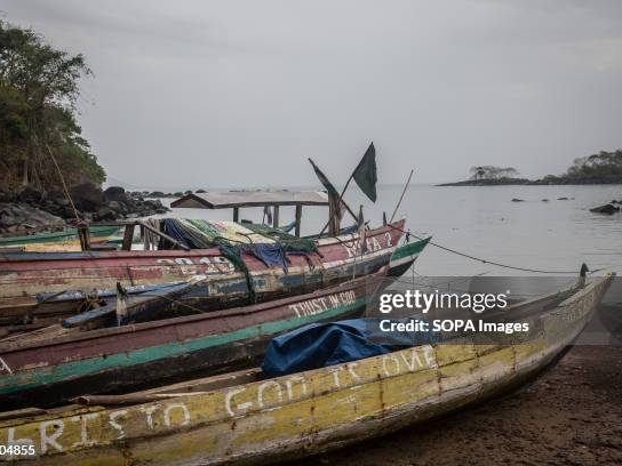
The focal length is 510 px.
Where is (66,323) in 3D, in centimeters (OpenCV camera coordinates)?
(-298, 111, 619)

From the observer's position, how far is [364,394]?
485 cm

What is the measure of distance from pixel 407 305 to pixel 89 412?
5.15 m

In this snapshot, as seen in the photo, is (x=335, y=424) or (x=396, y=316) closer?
(x=335, y=424)

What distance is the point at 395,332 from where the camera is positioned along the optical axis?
5726mm

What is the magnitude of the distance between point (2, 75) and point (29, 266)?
1138 inches

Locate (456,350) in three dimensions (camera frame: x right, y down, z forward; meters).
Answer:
(1.58, 1.27, 5.54)

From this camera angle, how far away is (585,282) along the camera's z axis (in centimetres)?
965

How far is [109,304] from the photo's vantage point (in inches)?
286

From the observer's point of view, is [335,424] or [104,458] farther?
[335,424]

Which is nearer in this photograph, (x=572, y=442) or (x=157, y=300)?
(x=572, y=442)

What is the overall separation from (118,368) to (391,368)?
10.3ft

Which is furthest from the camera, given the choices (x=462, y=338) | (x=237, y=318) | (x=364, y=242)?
(x=364, y=242)

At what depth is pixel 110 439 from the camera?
383 cm

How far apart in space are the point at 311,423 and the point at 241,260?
527 centimetres

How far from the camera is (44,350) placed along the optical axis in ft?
18.0

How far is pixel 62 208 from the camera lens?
2838 centimetres

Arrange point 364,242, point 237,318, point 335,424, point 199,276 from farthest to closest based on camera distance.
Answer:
point 364,242
point 199,276
point 237,318
point 335,424

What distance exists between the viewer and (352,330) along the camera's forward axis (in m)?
5.58

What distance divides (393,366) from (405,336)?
0.66 metres

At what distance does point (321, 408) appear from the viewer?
15.2ft

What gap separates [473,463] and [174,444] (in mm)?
2740

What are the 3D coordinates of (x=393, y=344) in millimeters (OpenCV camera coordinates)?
(908, 1223, 5609)
